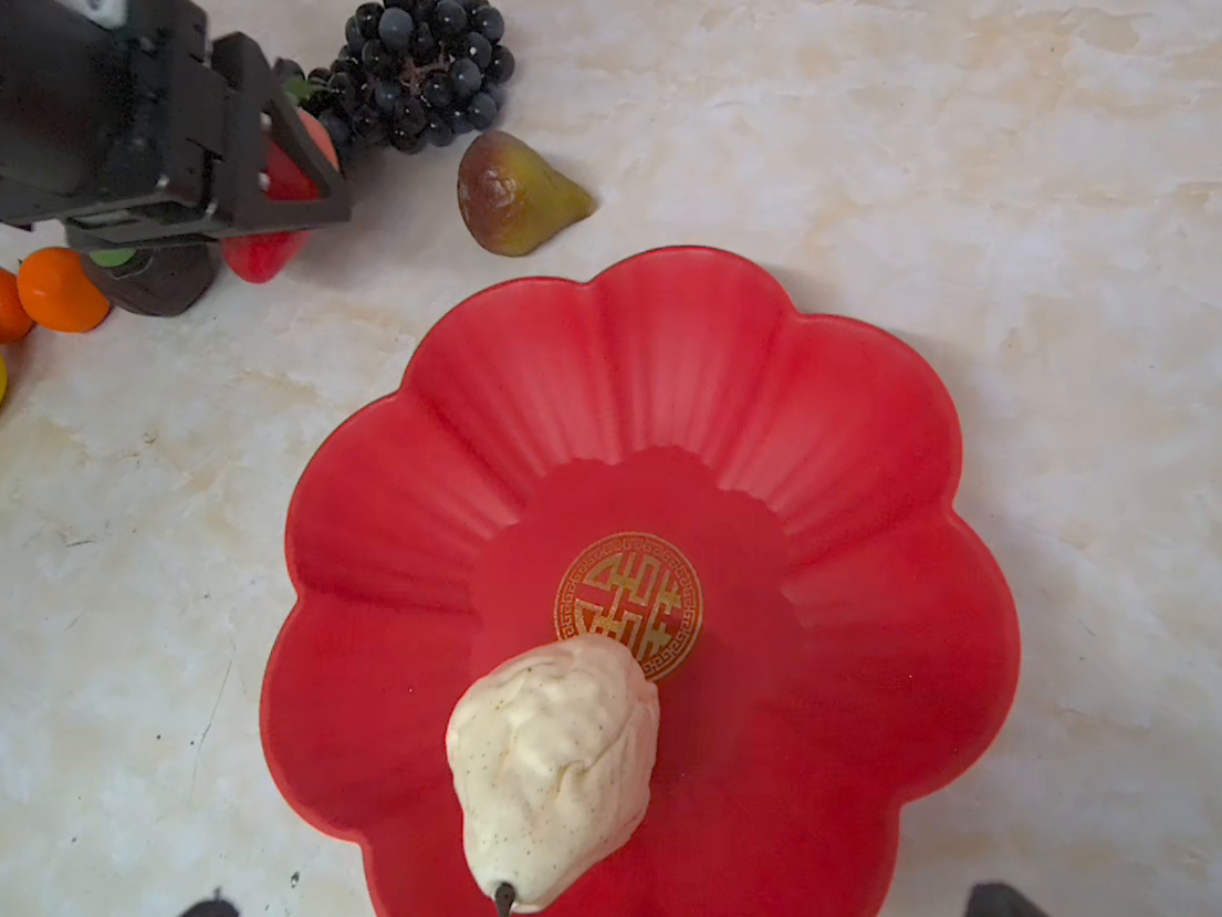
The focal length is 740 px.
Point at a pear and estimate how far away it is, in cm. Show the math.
Position in the image: (523, 200)
Edge pixels: (480, 245), (544, 161)
Apparent span = √((544 − 480)² + (245 − 161)²) = 106 px
Real span ≈ 4.9 cm
Distance from the camera = focal length × real span ÷ apparent span = 740 × 4.9 ÷ 106 = 34.2 cm
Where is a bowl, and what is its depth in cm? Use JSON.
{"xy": [656, 459], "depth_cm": 32.2}
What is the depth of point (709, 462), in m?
0.32
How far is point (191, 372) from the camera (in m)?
0.41
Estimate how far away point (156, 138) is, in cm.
25.6
